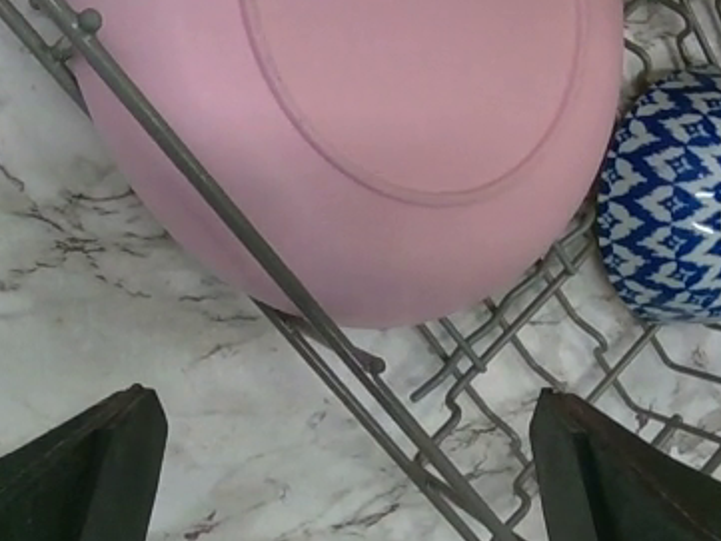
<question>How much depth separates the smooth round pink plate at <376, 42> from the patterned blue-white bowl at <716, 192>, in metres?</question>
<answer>The distance from the camera to the patterned blue-white bowl at <716, 192> minus the distance to the smooth round pink plate at <376, 42> comes out to 0.079 m.</answer>
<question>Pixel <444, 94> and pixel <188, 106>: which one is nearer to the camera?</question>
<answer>Of pixel <444, 94> and pixel <188, 106>, the lower depth value goes to pixel <188, 106>.</answer>
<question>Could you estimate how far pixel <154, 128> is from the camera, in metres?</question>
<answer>The z-distance from the camera to pixel <154, 128> is 0.164 m.</answer>
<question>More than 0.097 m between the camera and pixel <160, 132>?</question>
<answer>Yes.</answer>
